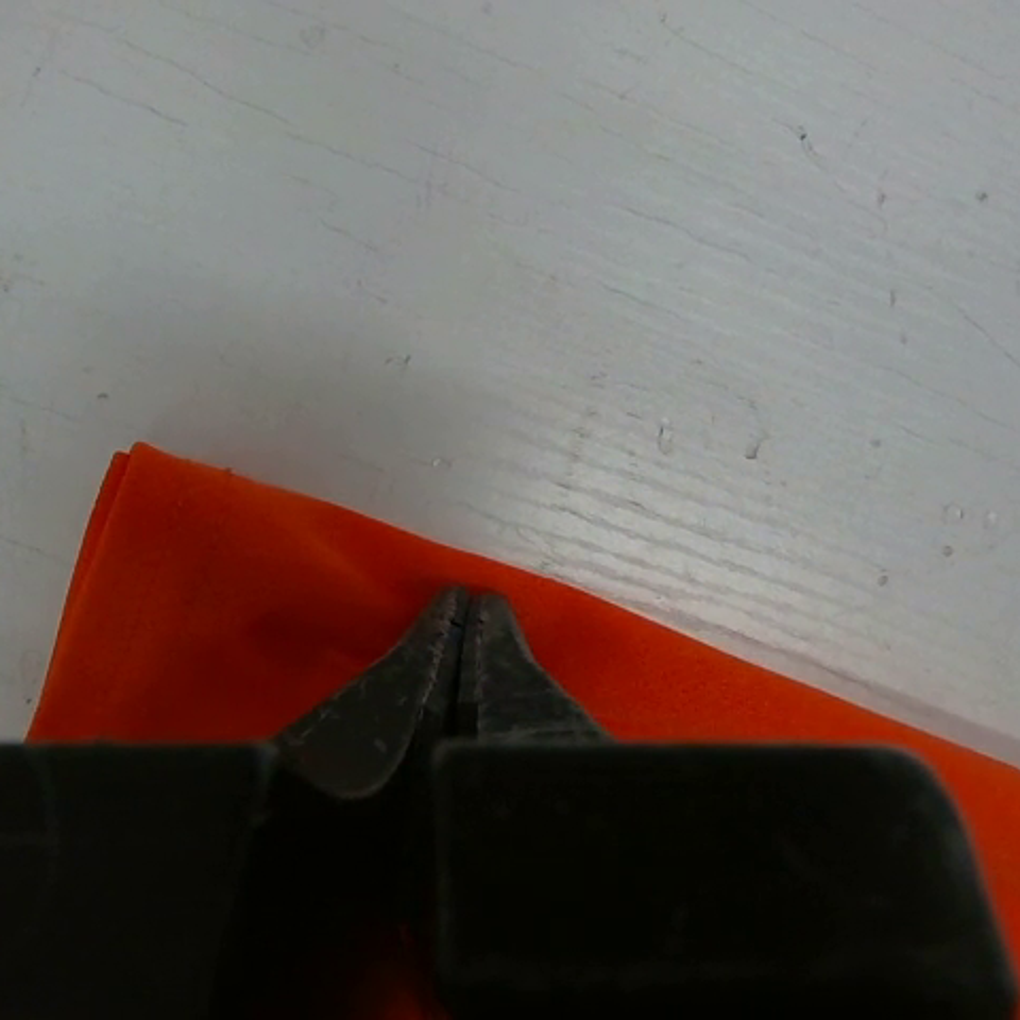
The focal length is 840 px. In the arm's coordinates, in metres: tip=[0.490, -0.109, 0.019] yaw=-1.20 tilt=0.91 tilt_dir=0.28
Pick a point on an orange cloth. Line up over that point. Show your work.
Orange cloth: at (230, 596)
Going straight down, the gripper lands at: (469, 610)
Offset right in the picture ≈ -0.042 m
Offset up in the picture ≈ 0.002 m
Picture right, in the arm's axes = (cos(yaw), sin(yaw)) = (cos(-1.20), sin(-1.20)) = (0.362, -0.932)
Picture up, in the arm's axes = (-sin(yaw), cos(yaw)) = (0.932, 0.362)
Move = offset right · picture right + offset up · picture up = -0.042 · (0.362, -0.932) + 0.002 · (0.932, 0.362) = (-0.013, 0.040) m
Target = tip + move = (0.490, -0.109) + (-0.013, 0.040) = (0.477, -0.069) m
Length of the move = √((-0.013)² + 0.040²) = 0.042 m
Already lined up (within 0.02 m)? 0.042 ≥ 0.02, so no
